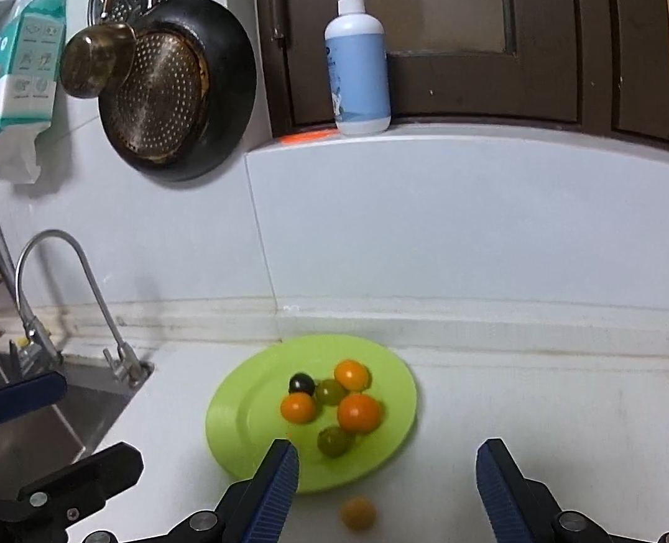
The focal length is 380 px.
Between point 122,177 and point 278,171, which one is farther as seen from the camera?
point 122,177

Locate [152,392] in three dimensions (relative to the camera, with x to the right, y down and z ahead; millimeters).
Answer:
(-245, 146, 445)

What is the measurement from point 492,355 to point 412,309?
0.109 m

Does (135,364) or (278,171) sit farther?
(135,364)

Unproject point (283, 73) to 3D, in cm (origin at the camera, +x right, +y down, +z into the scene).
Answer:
(-6.7, -24.1, 41.6)

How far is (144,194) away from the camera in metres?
0.466

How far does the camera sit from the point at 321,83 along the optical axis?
16.28 inches

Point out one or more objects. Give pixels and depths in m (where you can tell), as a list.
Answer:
- lime green plate (233,432): 0.349 m
- soap bottle (356,71): 0.344 m
- curved faucet (97,287)
- steel sink (40,438)
- pan (176,97): 0.348 m

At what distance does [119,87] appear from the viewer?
0.354m

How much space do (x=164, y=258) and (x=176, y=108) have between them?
8.87 inches

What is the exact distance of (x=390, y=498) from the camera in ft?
0.884

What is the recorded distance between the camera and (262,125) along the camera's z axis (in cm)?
43.3

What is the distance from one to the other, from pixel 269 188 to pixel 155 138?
0.147 meters

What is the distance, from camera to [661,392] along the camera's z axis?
0.298 meters

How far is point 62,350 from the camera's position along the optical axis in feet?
1.994

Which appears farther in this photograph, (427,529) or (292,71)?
(292,71)

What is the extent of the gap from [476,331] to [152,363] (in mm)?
447

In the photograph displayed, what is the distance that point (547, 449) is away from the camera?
0.914ft
